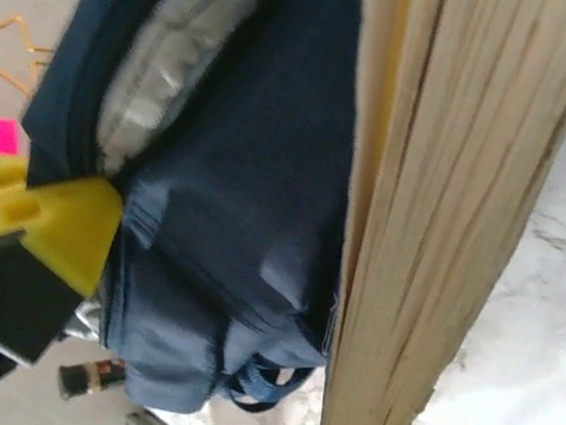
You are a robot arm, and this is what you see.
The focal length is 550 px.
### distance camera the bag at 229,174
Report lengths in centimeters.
Approx. 18.8cm.

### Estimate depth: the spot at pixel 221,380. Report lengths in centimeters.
Approx. 22.7cm.

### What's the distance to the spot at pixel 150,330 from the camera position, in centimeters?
Approx. 21.2cm.

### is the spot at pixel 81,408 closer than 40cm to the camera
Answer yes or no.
No.

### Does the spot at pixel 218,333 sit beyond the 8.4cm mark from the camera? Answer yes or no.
Yes.

